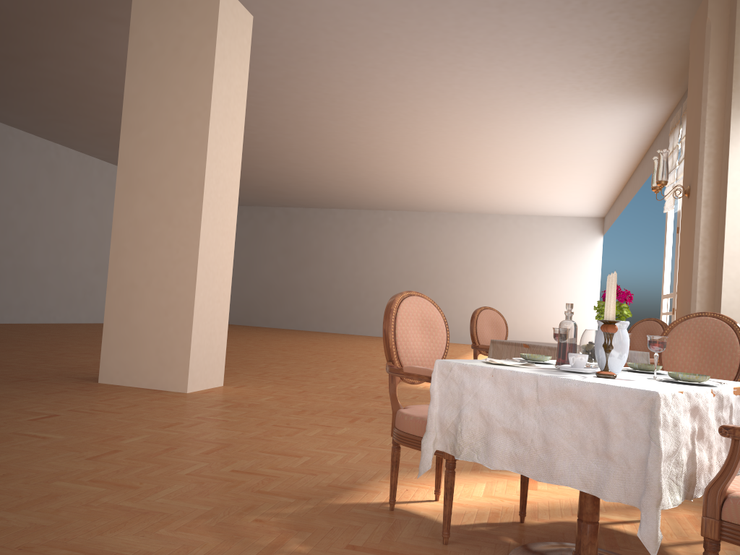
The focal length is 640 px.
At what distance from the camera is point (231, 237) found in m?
6.13

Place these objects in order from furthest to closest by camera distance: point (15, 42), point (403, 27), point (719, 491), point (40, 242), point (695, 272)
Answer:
point (40, 242), point (15, 42), point (403, 27), point (695, 272), point (719, 491)

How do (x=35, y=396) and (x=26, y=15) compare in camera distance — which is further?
(x=26, y=15)

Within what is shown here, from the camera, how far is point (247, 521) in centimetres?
242

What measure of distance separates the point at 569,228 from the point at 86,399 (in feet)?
53.7

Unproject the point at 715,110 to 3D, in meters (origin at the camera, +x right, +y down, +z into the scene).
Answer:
(2.59, -1.31, 4.80)

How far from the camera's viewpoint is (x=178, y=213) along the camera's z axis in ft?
18.5

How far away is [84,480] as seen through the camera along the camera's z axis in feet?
9.17

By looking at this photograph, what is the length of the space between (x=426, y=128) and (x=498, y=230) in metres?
8.97

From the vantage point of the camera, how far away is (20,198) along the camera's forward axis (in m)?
13.3

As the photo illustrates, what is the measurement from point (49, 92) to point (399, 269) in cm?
1170

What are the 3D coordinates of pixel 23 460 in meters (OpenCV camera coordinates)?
(-1.64, 0.83, 3.03)

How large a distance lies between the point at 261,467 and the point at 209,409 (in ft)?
5.57

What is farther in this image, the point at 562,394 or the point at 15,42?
the point at 15,42

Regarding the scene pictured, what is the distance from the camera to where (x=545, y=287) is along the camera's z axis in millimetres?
18960

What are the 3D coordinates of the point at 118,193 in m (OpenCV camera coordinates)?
(-2.28, -0.83, 5.80)

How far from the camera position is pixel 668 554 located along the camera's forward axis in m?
2.40

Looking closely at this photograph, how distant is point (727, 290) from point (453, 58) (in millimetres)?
4652

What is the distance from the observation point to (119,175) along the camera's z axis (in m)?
5.81

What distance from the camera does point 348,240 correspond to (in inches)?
810

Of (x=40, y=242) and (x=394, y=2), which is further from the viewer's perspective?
(x=40, y=242)

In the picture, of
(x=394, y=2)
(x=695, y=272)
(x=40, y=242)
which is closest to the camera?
(x=695, y=272)

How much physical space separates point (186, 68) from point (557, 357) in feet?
15.5
